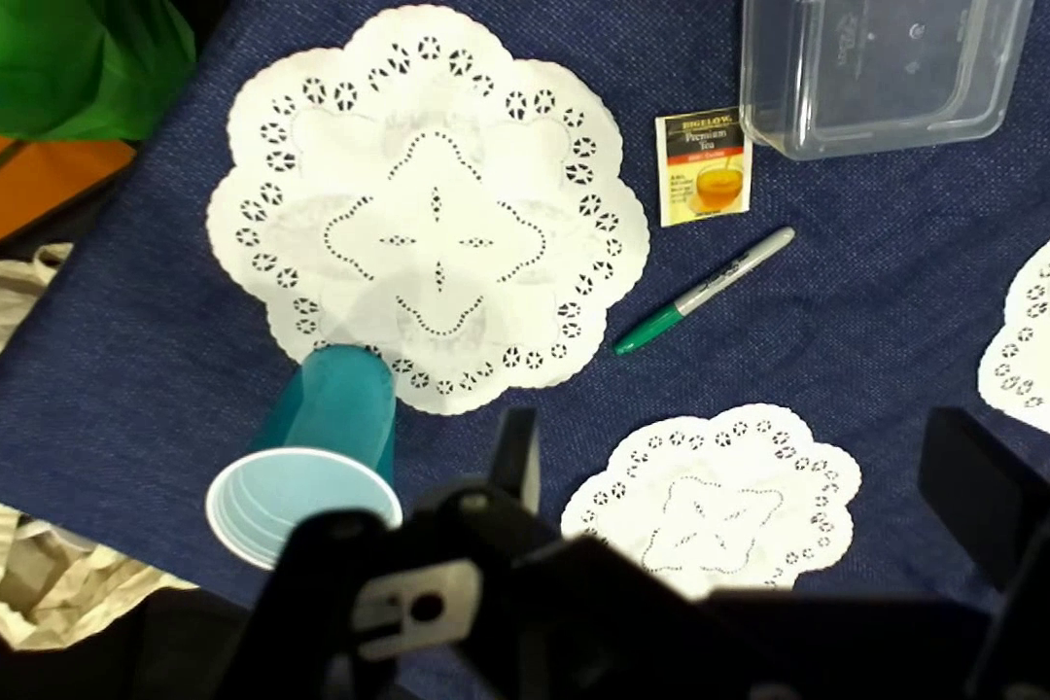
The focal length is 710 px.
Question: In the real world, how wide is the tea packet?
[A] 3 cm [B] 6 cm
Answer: [B]

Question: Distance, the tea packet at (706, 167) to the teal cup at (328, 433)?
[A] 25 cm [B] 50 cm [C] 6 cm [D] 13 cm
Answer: [A]

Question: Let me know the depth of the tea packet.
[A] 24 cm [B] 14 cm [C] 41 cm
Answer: [C]

